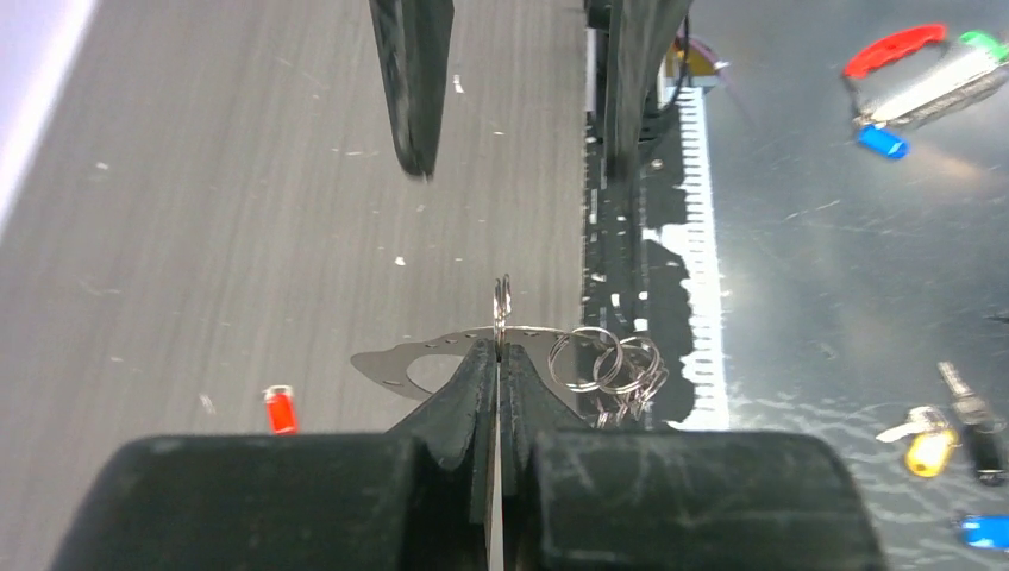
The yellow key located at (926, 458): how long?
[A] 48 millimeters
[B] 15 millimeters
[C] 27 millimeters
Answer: A
